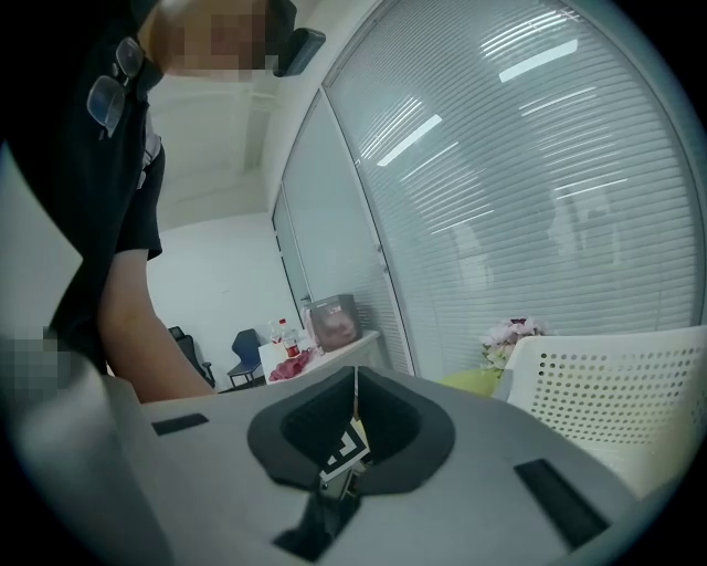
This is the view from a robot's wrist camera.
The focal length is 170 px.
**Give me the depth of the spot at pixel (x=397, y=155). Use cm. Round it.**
Approximately 55 cm.

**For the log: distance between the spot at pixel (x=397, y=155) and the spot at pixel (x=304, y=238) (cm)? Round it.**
I'd say 109 cm.

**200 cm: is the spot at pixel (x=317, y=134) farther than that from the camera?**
no

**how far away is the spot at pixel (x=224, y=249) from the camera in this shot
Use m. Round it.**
I'd estimate 2.01 m.

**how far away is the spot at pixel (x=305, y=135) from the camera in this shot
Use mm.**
Estimated at 1015 mm.

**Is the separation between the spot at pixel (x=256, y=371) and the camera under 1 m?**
no

